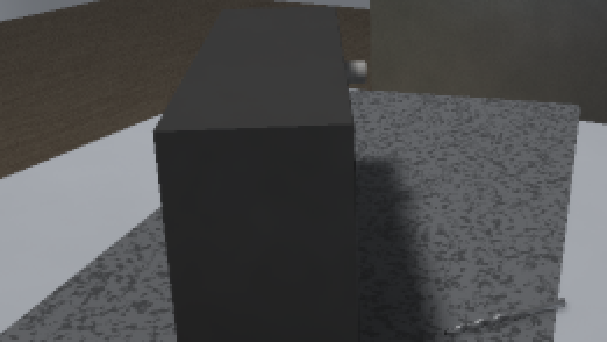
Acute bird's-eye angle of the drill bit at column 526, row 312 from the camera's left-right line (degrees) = 18
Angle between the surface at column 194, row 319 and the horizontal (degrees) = 90
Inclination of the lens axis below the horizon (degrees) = 22
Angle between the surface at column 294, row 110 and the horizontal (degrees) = 0
